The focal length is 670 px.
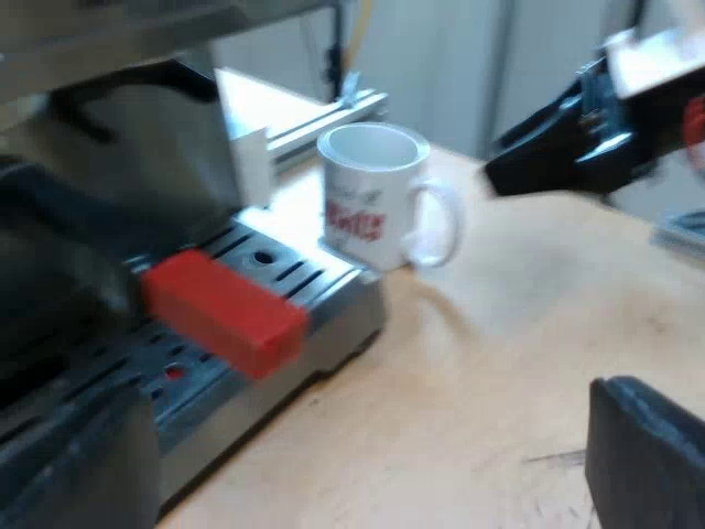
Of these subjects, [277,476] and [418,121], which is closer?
[277,476]

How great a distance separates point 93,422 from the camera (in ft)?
0.327

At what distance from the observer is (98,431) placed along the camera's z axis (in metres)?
0.098

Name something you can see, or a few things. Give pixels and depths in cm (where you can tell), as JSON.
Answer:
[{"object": "espresso machine", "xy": [121, 144]}, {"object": "mug", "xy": [375, 193], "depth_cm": 48.7}]

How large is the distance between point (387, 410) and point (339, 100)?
1.389 ft

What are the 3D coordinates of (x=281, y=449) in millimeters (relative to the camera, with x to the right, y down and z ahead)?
(-46, 97, 388)

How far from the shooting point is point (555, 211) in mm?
637

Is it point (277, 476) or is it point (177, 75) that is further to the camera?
point (277, 476)

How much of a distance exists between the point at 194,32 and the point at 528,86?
1.204 m

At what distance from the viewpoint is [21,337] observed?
1.199 ft

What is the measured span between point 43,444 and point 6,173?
0.159m

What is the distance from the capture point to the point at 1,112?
22.4 centimetres

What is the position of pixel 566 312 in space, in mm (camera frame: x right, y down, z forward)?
(157, 24, 512)

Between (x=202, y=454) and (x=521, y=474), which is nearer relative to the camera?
(x=202, y=454)

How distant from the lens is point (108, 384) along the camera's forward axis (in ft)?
1.129

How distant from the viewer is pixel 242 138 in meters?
0.537

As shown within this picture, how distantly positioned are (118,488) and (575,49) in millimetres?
1332

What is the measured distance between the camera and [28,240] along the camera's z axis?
22.0 centimetres
